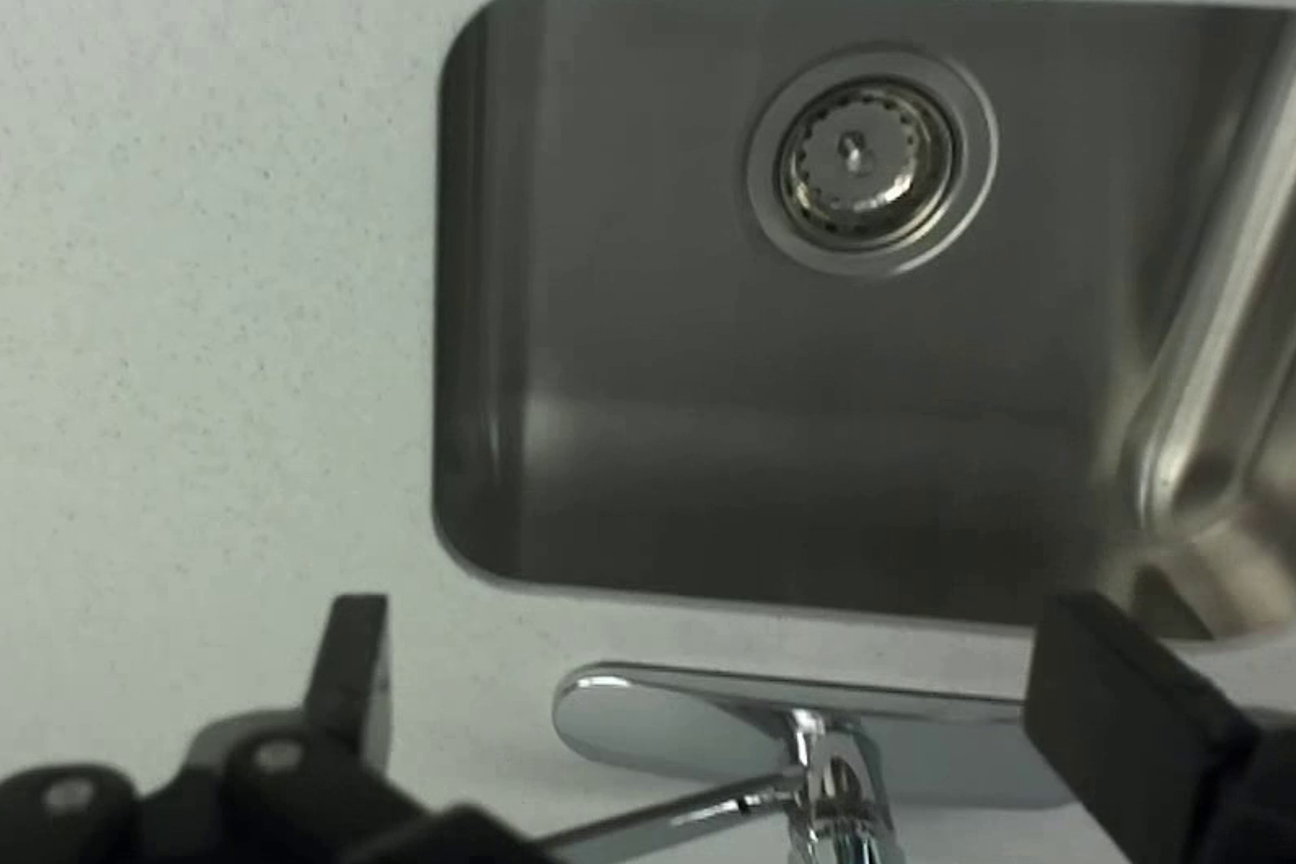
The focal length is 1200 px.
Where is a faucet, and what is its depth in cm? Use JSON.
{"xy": [784, 736], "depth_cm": 55.4}
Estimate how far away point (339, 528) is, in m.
0.539
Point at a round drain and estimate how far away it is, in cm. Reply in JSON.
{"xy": [871, 157], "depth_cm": 58.7}
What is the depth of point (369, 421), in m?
0.507
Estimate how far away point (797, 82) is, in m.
0.565
